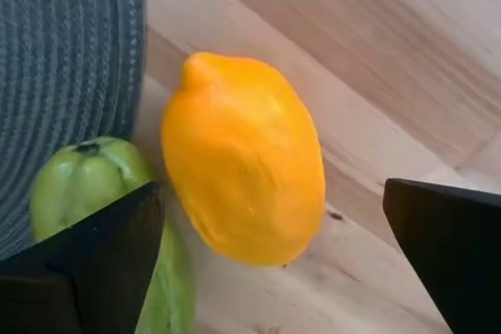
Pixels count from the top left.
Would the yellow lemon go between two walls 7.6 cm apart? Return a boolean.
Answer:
True
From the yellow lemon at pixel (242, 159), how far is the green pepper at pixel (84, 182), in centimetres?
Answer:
About 5.0 cm
